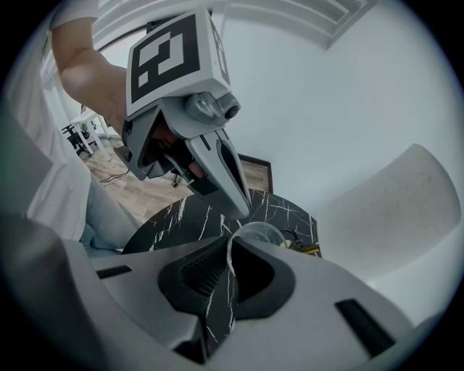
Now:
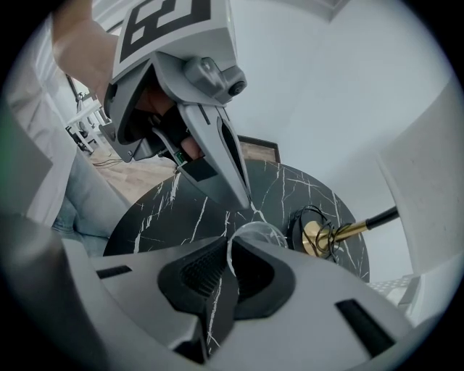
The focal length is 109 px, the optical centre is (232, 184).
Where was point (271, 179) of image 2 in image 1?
[257, 205]
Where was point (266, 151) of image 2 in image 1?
[259, 168]
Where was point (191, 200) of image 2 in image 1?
[195, 221]
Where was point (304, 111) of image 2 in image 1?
[295, 135]
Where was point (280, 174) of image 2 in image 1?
[265, 201]
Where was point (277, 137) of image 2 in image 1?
[271, 155]
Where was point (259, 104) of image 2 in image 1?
[255, 126]
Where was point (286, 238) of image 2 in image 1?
hidden
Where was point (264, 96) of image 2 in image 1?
[260, 119]
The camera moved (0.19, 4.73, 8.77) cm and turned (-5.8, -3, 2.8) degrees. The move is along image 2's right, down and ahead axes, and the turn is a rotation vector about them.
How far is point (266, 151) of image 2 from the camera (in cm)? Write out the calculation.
In image 1: (259, 168)
Lens distortion: small
Corrected for the turn = (259, 168) rotated by (5.8, 3, -2.8) degrees = (265, 155)
Parallax in y = 155 - 151 = 4 px, too small to triangulate
Depth ~ 141.4 cm
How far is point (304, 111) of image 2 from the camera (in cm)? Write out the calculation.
In image 1: (295, 135)
Lens distortion: too large to triangulate
Depth ~ 75.9 cm
